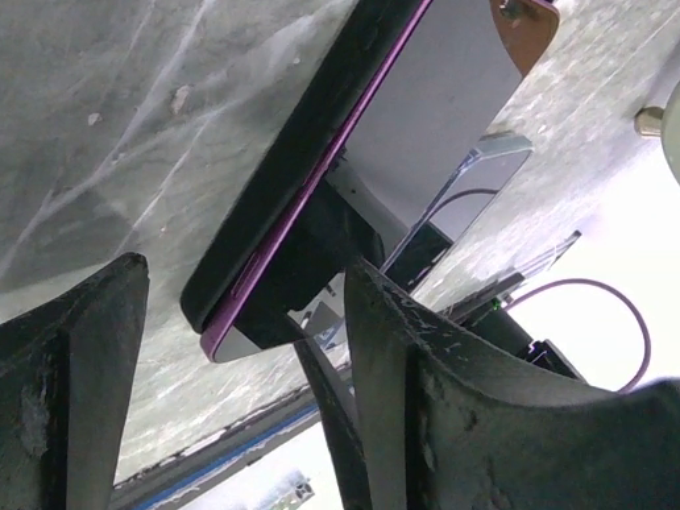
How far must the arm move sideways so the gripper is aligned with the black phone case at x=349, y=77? My estimate is 0.027 m right.
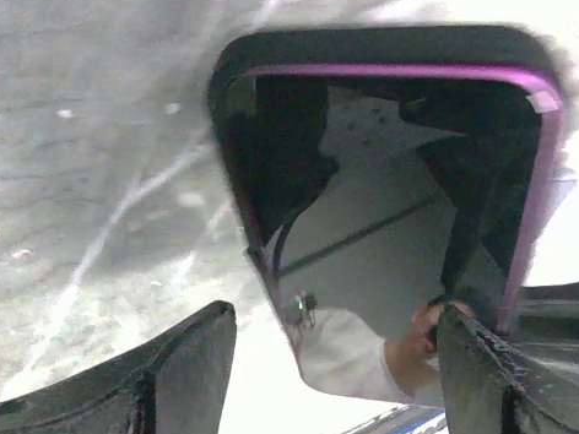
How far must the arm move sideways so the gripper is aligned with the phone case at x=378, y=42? My estimate is 0.010 m right.
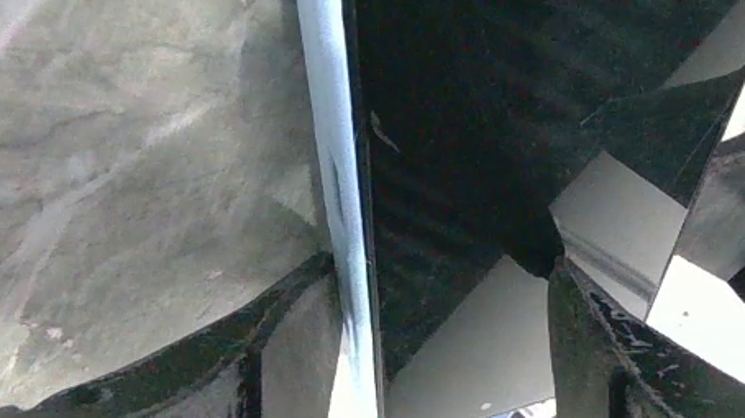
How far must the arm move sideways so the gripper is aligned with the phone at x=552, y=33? My estimate is 0.019 m right.
